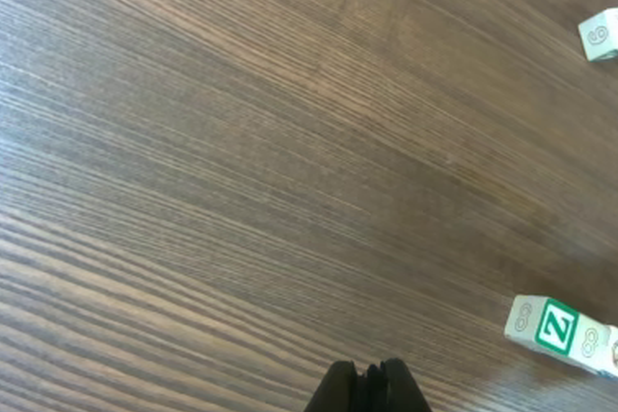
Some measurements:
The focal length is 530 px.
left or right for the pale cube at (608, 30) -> right
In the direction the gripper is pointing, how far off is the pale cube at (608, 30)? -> approximately 0.33m
